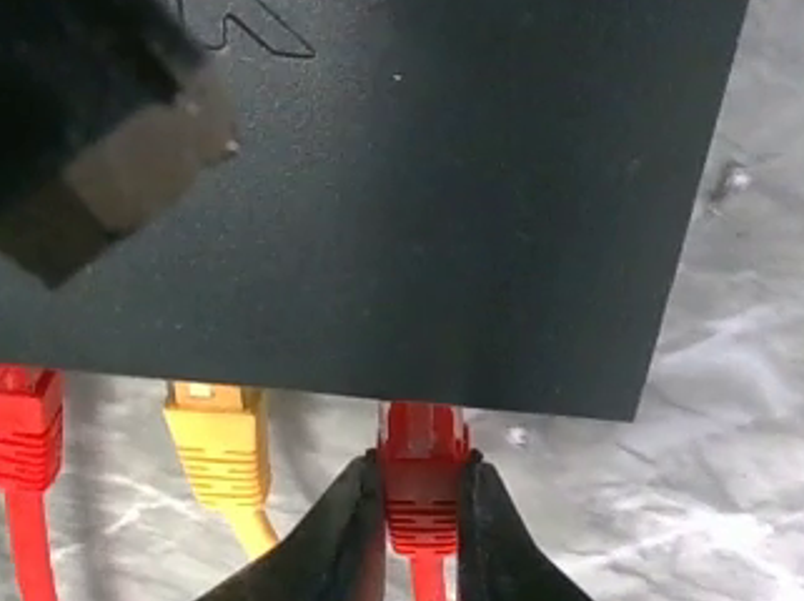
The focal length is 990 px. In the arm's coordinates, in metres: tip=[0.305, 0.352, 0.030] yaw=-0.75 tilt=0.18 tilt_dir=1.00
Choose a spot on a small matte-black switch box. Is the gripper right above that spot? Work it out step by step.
Small matte-black switch box: pixel (512, 138)
Spot straight below the gripper: (419, 481)
Gap right in the image ~ 0.013 m
Gap up in the image ~ 0.063 m
Image right, in the arm's axes = (cos(yaw), sin(yaw)) = (cos(-0.75), sin(-0.75)) = (0.732, -0.682)
Image up, in the arm's axes = (-sin(yaw), cos(yaw)) = (0.682, 0.732)
Move = gap right * image right + gap up * image up = 0.013 * (0.732, -0.682) + 0.063 * (0.682, 0.732) = (0.052, 0.037) m
Goal = tip + move = (0.305, 0.352) + (0.052, 0.037) = (0.357, 0.389) m
Length of the move = sqrt(0.052**2 + 0.037**2) = 0.064 m
Lined up (within 0.02 m)? 0.064 >= 0.02, so no
